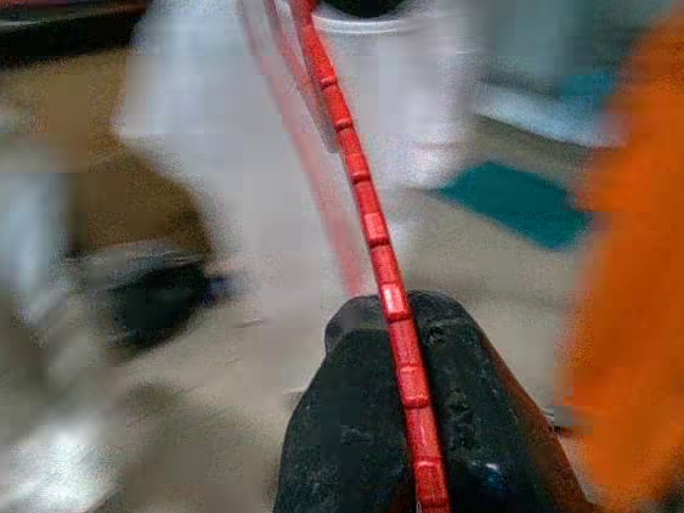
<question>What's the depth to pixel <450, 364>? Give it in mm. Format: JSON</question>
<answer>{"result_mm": 66}</answer>
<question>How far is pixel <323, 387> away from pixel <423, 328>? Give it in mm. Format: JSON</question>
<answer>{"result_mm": 18}</answer>
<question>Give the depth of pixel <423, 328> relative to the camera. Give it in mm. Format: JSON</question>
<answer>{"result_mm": 73}</answer>
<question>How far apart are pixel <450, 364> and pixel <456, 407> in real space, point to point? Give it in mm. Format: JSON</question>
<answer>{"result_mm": 7}</answer>
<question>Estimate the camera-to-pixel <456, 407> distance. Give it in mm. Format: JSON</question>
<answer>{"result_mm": 61}</answer>
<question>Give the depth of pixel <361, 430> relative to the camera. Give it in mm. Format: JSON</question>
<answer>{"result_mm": 59}</answer>
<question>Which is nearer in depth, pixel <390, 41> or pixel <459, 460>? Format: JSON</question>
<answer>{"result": "pixel <459, 460>"}</answer>
